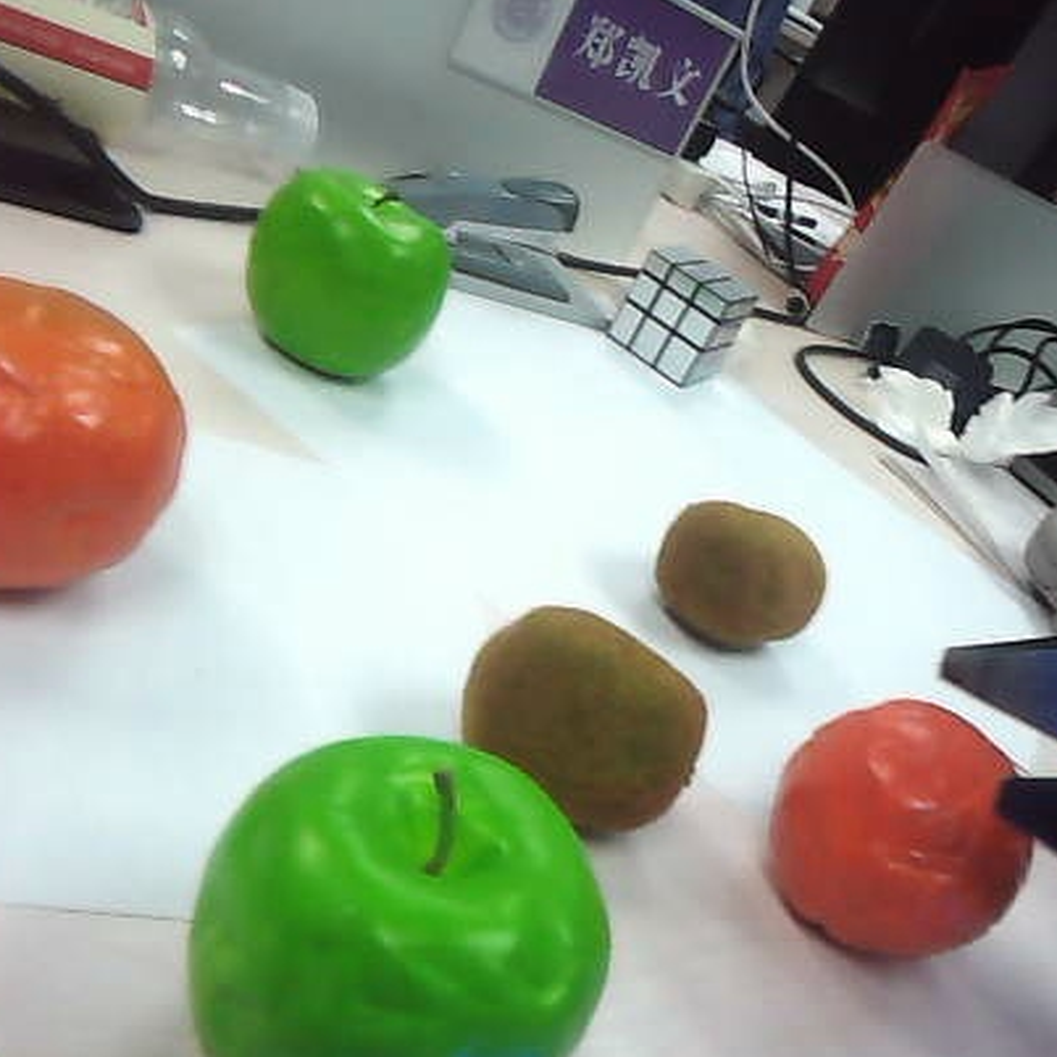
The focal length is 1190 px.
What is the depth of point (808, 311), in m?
0.994
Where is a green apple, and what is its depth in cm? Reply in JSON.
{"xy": [351, 269], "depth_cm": 46.1}
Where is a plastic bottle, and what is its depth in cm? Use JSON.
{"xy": [127, 67], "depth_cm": 55.0}
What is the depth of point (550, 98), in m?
0.725
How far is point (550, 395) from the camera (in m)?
0.605
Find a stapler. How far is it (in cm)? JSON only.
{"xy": [503, 224], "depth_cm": 66.9}
